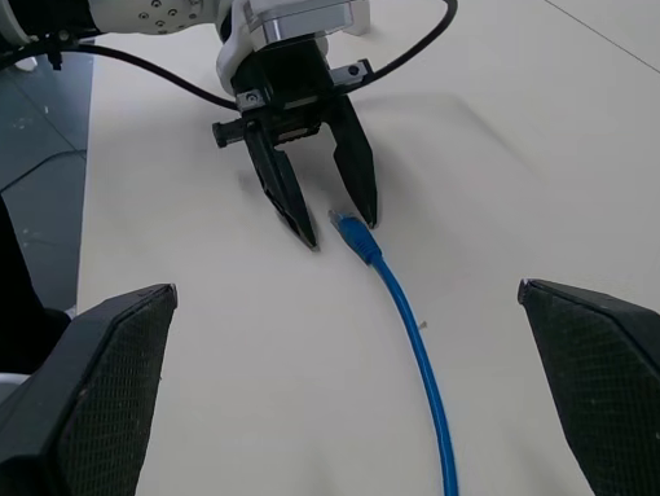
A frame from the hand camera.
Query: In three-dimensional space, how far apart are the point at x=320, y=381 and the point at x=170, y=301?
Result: It's about 138 mm.
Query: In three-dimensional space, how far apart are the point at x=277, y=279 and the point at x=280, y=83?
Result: It's about 100 mm.
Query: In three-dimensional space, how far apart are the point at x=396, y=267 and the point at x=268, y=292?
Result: It's about 66 mm.
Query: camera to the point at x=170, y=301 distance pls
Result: The point at x=170, y=301 sits about 98 mm away.
